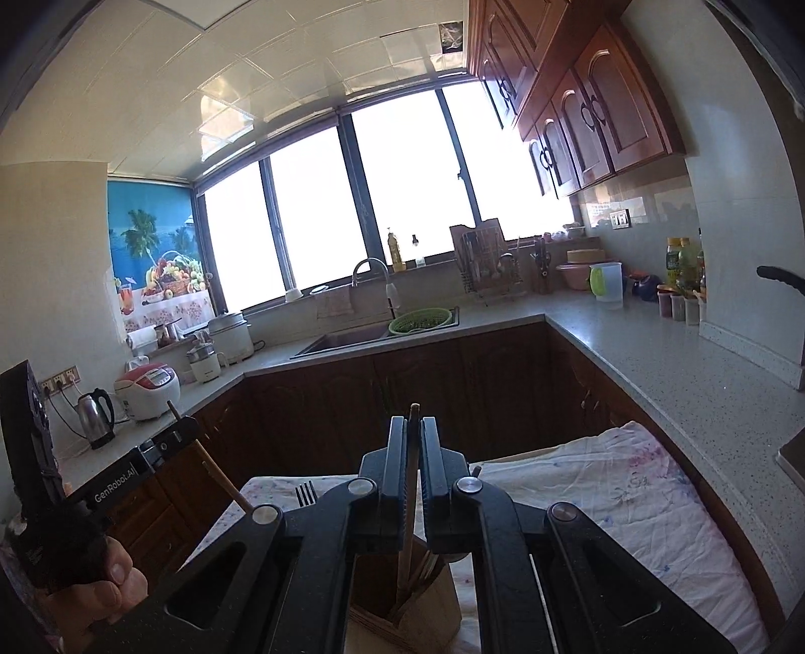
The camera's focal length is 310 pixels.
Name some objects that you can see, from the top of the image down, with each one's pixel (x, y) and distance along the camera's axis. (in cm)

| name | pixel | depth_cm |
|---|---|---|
| cooking oil bottle | [398, 265] | 169.4 |
| kitchen faucet | [392, 294] | 160.0 |
| green plastic basket | [425, 319] | 147.3 |
| white rice cooker | [230, 335] | 164.5 |

